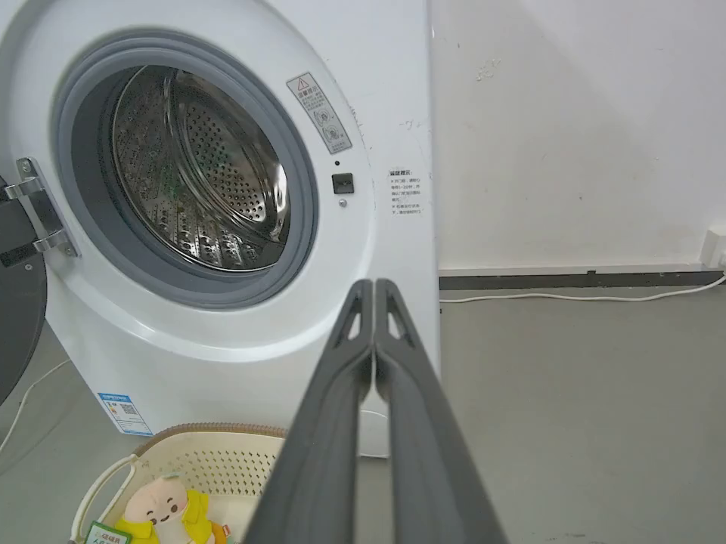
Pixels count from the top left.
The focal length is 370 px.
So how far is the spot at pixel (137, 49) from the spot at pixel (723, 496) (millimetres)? The direct distance between the spot at pixel (137, 49) and the spot at pixel (723, 496) works out to 939 mm.
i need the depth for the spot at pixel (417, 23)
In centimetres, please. The distance from the camera to the spot at pixel (417, 23) is 30.1 cm.
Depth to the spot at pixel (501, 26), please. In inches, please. The spot at pixel (501, 26) sits 28.1 in from the camera.
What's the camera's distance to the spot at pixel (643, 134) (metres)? The distance from the camera to the spot at pixel (643, 134) is 0.765 m.
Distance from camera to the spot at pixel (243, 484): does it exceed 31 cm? Yes
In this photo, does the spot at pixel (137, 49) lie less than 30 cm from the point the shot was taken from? No
